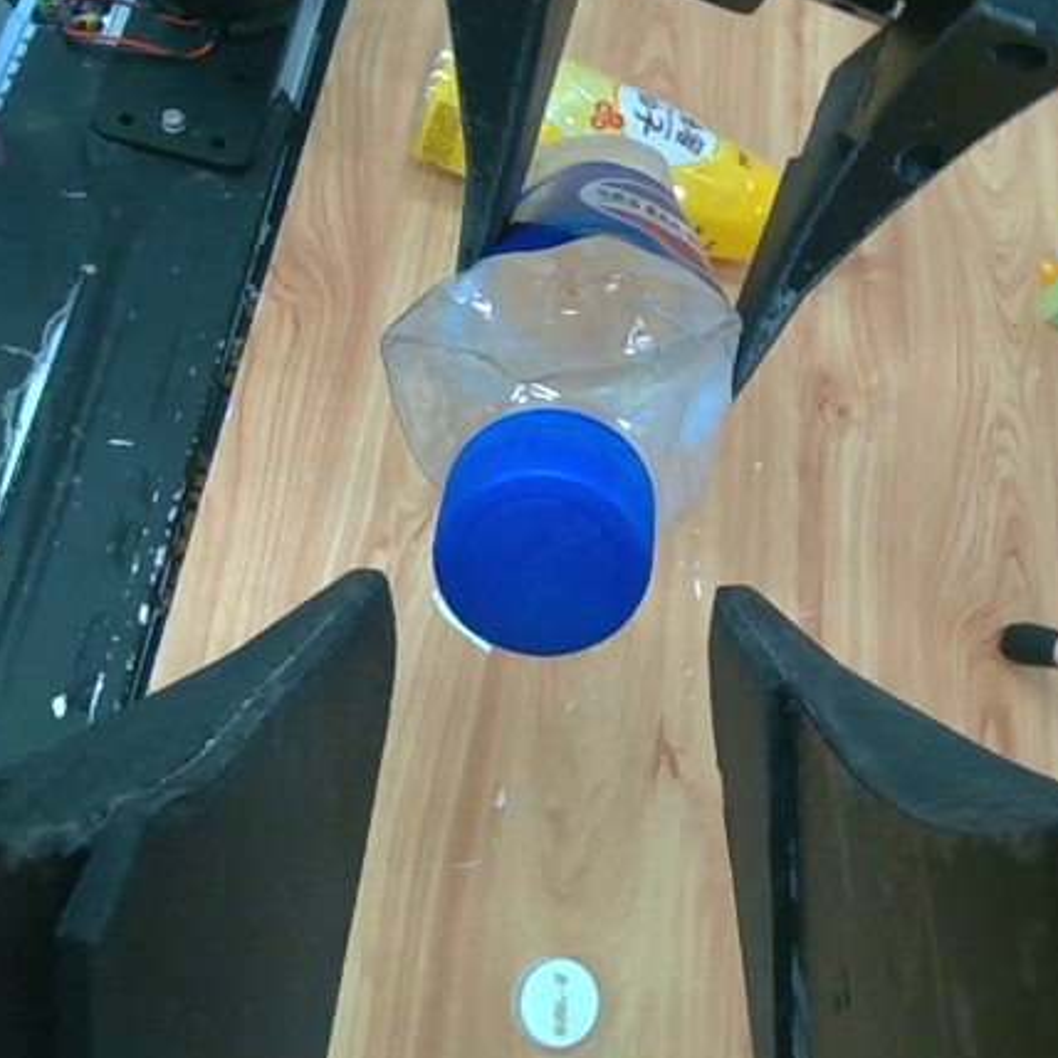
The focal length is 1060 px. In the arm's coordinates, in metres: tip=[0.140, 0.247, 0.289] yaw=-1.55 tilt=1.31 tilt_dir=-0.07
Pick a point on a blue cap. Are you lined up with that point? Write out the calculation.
Blue cap: at (545, 530)
Going straight down, the gripper lands at: (547, 604)
Gap right in the image ≈ -0.005 m
Gap up in the image ≈ 0.004 m
Image right, in the arm's axes = (cos(yaw), sin(yaw)) = (cos(-1.55), sin(-1.55)) = (0.021, -1.000)
Image up, in the arm's axes = (-sin(yaw), cos(yaw)) = (1.000, 0.021)
Move = gap right · image right + gap up · image up = -0.005 · (0.021, -1.000) + 0.004 · (1.000, 0.021) = (0.004, 0.005) m
Goal = tip + move = (0.140, 0.247) + (0.004, 0.005) = (0.144, 0.252) m
Length of the move = √(0.004² + 0.005²) = 0.006 m
Lined up (within 0.02 m)? 0.006 < 0.02, so yes
